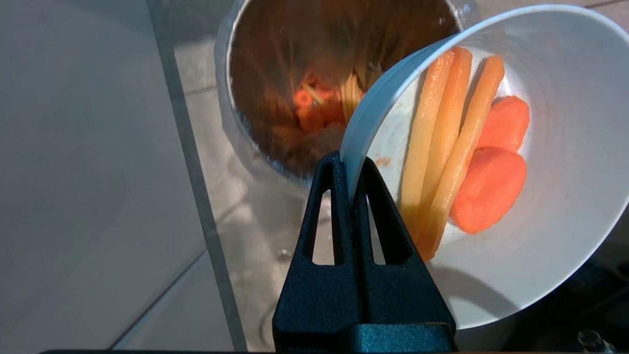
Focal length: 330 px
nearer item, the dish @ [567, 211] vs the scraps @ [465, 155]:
The scraps
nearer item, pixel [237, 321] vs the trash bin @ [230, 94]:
The trash bin @ [230, 94]
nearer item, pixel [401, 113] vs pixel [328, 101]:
Pixel [401, 113]
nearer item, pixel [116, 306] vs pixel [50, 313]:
Pixel [50, 313]
